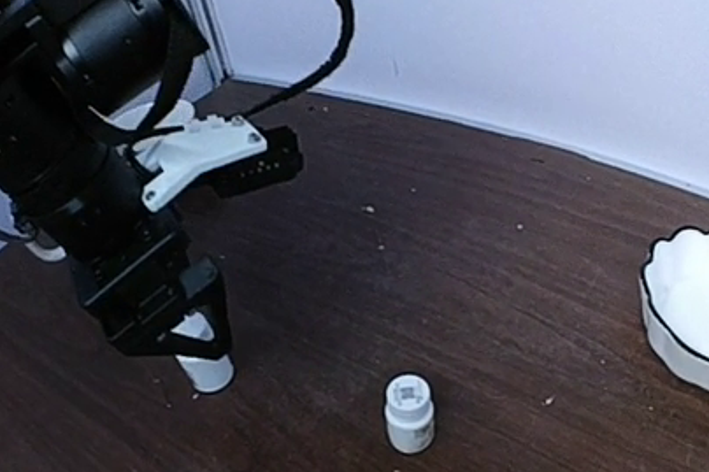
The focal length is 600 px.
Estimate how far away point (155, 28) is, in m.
0.226
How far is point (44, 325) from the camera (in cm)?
52.7
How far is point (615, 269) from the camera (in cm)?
43.5
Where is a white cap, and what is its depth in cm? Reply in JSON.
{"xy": [409, 409], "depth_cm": 33.5}
